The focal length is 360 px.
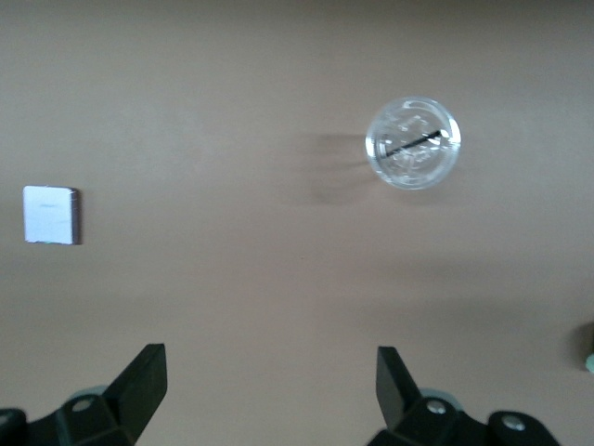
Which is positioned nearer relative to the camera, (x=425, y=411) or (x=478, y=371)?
(x=425, y=411)

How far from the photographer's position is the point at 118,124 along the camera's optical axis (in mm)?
533

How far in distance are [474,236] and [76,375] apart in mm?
672

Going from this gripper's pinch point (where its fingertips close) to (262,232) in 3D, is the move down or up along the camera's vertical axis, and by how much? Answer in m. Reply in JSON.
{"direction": "up", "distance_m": 0.047}

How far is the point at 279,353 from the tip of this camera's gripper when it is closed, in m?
0.430

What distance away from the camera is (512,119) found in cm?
51.2

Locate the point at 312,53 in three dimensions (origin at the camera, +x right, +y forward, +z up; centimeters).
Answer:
(1.8, 51.1, 24.4)

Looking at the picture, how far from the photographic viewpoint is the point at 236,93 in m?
0.521

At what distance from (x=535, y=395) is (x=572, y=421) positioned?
0.232 feet

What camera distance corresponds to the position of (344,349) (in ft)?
1.849

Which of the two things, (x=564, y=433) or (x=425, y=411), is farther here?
(x=564, y=433)

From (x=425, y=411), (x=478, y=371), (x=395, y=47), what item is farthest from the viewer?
(x=478, y=371)

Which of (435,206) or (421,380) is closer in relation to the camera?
(435,206)

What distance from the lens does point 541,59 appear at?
501 mm

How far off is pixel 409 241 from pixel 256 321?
266mm

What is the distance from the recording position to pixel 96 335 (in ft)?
1.889

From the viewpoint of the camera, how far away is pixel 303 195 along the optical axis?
1.757 ft

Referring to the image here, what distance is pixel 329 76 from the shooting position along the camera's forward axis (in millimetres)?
513

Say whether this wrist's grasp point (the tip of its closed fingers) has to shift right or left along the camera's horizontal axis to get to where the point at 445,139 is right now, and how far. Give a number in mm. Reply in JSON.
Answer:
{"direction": "right", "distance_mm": 167}

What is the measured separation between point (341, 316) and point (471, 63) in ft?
1.361

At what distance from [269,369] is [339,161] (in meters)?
0.344

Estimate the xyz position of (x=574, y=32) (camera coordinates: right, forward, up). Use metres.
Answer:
(0.381, 0.495, 0.267)

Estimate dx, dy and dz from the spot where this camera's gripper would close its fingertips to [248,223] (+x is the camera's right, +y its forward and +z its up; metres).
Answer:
(-0.066, 0.380, 0.061)

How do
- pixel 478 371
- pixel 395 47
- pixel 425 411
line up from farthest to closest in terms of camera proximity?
pixel 478 371 → pixel 395 47 → pixel 425 411

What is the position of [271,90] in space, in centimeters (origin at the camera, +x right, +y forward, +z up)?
(-4.0, 51.9, 19.4)

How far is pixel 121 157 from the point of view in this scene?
0.539 metres

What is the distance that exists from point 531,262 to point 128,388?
58.3cm
